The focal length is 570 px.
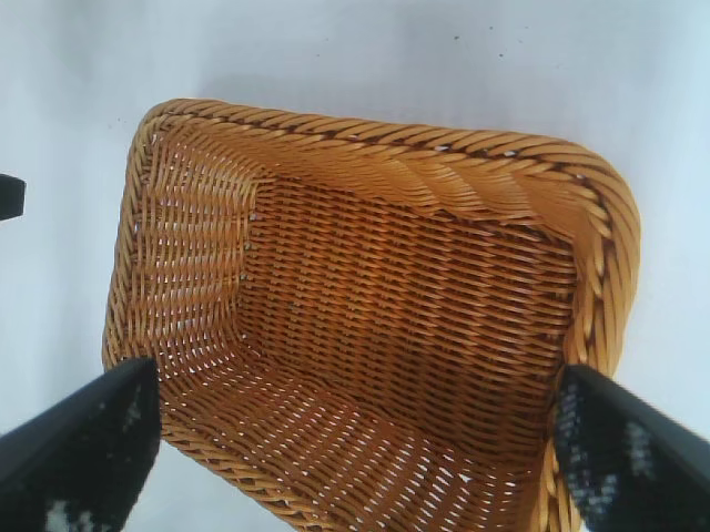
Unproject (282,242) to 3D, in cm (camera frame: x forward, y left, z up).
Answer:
(37.0, 5.0, 0.8)

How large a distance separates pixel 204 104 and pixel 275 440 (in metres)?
0.185

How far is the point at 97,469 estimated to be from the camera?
9.5 cm

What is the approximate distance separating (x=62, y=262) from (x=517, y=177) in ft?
1.475

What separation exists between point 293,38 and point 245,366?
0.218m

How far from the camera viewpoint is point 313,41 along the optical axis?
1.190 feet

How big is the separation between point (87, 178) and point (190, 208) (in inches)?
7.74

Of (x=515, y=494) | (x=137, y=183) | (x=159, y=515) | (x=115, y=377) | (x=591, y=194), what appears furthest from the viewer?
(x=159, y=515)

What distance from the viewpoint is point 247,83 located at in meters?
0.393

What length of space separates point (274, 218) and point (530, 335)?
0.179m

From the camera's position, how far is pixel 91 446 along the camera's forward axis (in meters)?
0.093

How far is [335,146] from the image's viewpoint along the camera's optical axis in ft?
0.842

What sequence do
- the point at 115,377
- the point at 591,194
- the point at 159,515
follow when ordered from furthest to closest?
the point at 159,515 > the point at 591,194 > the point at 115,377

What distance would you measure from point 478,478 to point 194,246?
0.712 ft

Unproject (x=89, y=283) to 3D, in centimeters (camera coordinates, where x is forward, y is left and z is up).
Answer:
(49.5, 23.2, -2.5)

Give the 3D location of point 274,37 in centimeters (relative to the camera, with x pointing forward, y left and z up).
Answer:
(38.1, 5.6, 14.4)

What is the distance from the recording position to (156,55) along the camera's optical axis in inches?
17.67

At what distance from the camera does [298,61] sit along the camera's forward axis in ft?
1.208

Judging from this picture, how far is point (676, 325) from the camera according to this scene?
249 millimetres

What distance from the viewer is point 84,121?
504 mm

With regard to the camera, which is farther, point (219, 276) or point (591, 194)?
point (219, 276)

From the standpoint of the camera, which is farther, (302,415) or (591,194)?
(302,415)
